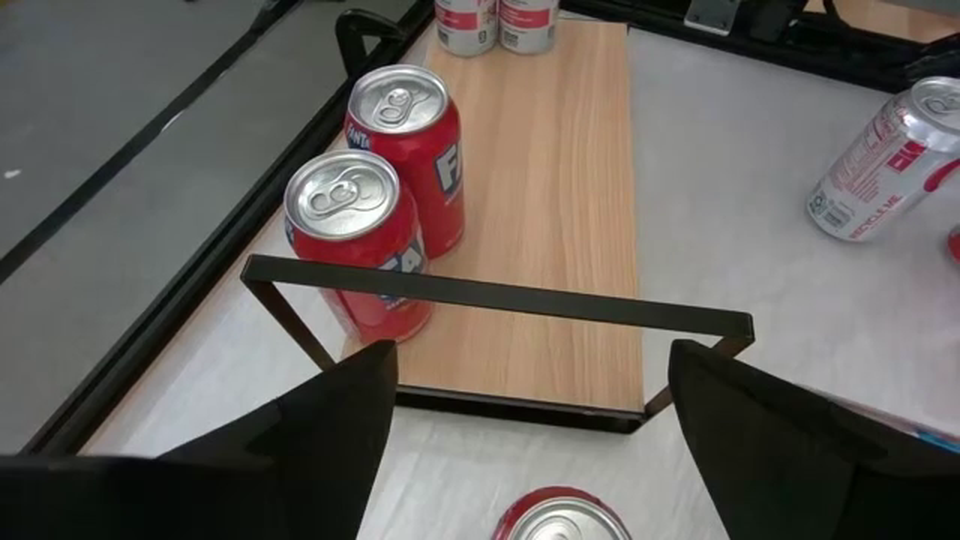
> Robot, how far forward along the approach axis is the red can at [401, 126] from your fingertips?
About 16.0 cm, forward only.
> Which horizontal and vertical shift centers the end effector on the red can at [401, 126]?
Adjust 5.3 cm left and 4.2 cm up.
